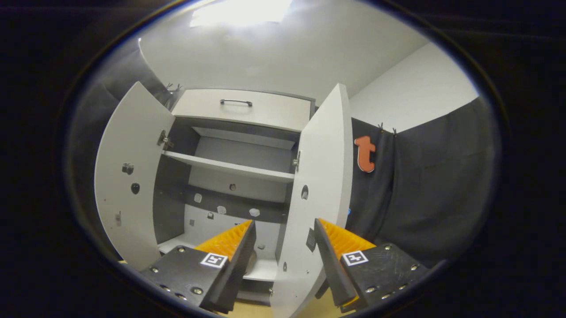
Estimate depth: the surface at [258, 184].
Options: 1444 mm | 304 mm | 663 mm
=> 663 mm
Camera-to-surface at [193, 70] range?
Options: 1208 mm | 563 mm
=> 1208 mm
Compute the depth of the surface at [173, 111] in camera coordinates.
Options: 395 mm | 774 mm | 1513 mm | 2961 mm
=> 395 mm
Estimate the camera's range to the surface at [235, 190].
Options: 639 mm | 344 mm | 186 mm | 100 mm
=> 639 mm
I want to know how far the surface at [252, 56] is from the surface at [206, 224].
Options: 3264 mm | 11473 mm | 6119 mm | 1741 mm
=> 1741 mm
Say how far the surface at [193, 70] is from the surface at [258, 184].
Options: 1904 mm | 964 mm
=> 1904 mm
